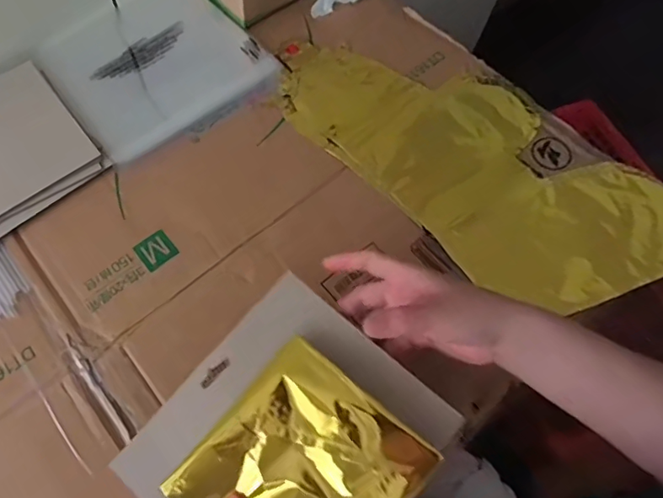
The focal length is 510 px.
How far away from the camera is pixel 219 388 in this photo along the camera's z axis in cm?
36.9

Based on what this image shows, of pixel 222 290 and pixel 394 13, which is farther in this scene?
pixel 394 13

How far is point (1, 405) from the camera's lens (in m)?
0.400

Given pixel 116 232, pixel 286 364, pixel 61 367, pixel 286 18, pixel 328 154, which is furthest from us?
pixel 286 18

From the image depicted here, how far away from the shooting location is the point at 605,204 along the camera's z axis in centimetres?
54.3

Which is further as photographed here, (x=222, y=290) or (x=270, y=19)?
(x=270, y=19)

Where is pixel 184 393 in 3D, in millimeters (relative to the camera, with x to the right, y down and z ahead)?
(-109, 105, 364)

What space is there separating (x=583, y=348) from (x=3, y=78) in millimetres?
598

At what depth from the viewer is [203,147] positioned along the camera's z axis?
52.0 centimetres

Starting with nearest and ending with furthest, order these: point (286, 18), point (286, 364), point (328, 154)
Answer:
point (286, 364), point (328, 154), point (286, 18)

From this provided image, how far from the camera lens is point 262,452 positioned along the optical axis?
0.352 m

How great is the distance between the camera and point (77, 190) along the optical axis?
48.7 centimetres

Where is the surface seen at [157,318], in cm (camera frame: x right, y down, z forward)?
(-15.7, 6.2, 44.3)

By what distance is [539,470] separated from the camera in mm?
746

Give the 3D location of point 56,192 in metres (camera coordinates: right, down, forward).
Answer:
(-0.278, -0.057, 0.482)

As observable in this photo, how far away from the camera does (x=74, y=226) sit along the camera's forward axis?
47.2 centimetres

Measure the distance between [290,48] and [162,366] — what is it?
1.228 ft

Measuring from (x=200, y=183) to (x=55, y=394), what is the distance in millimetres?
236

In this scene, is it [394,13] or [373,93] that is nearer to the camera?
[373,93]

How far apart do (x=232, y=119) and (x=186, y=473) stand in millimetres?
353

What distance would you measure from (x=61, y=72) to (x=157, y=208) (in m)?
0.236

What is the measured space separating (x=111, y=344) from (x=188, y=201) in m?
0.155

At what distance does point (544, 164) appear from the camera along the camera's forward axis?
552 mm
